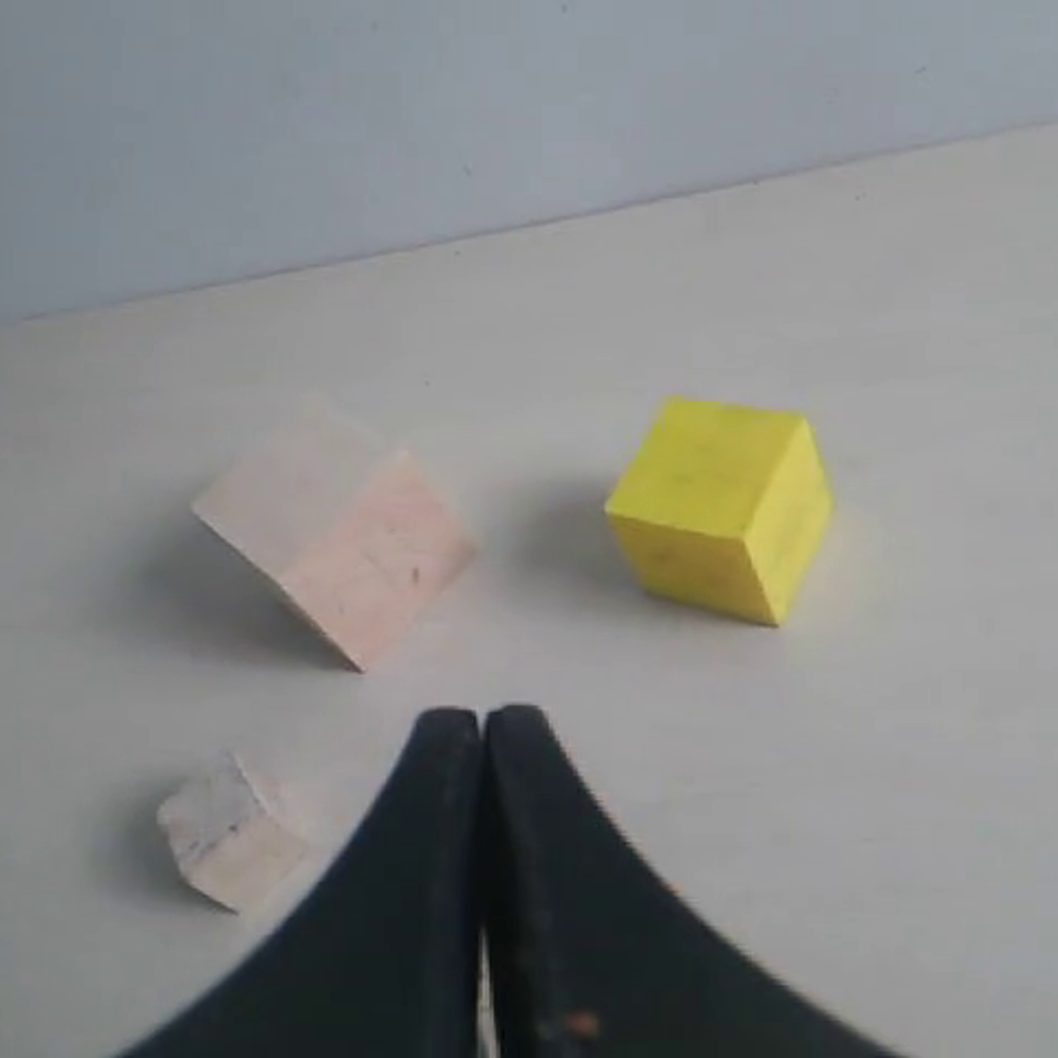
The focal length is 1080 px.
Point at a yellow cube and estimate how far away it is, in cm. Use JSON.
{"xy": [719, 508], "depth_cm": 40.5}
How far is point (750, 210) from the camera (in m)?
0.603
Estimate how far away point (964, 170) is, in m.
0.553
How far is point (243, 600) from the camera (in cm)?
57.6
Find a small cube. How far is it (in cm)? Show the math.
Location: (331, 512)
Edge pixels: (264, 447), (426, 603)
Size in pixels = sqrt((426 - 264)^2 + (603 - 447)^2) = 225 px
True size: about 10.5 cm
Depth = focal length * true size / size in pixels = 1080 * 10.5 / 225 = 50.4 cm
